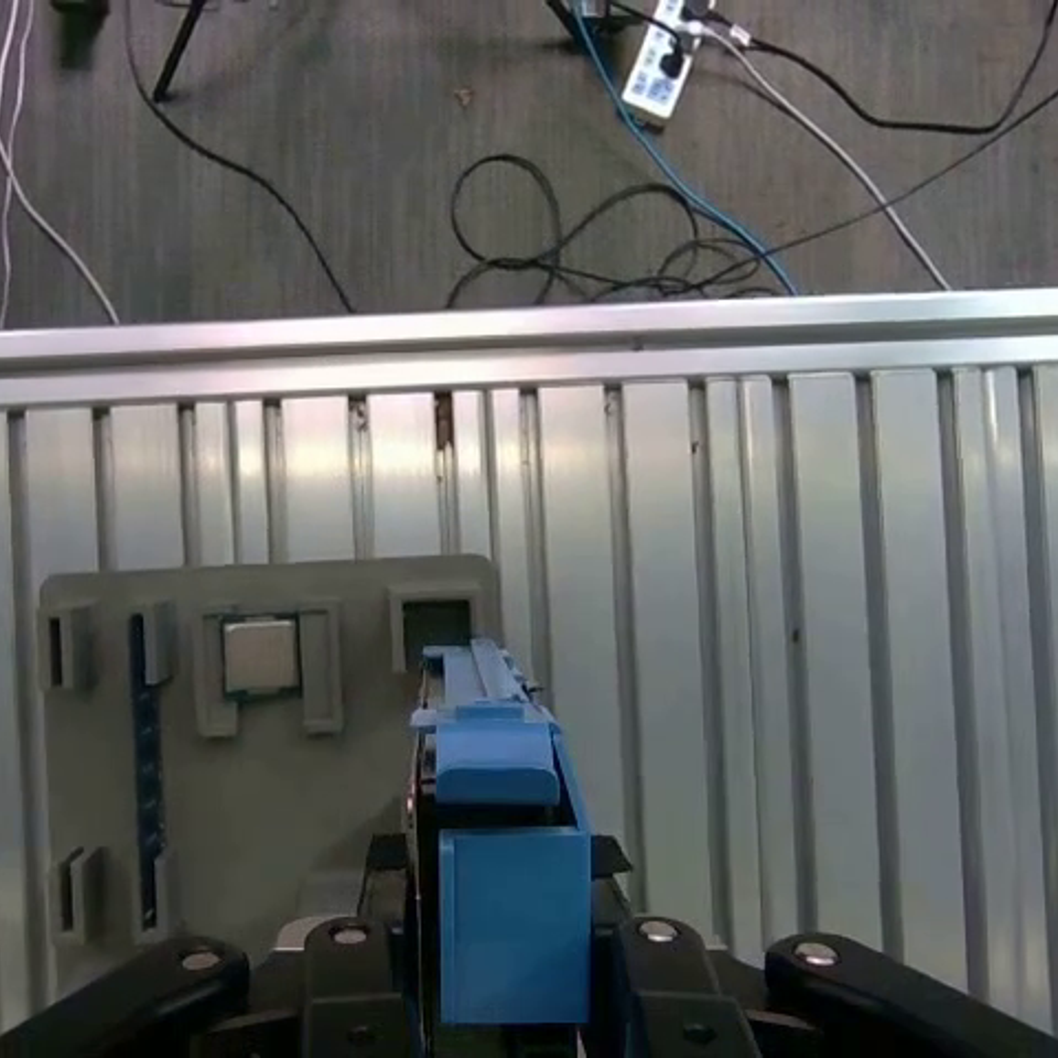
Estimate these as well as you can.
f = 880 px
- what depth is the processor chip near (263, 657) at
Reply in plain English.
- Around 15.3in.
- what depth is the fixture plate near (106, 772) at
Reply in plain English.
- Around 15.5in.
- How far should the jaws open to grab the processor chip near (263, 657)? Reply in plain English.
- Best guess: 1.3in.
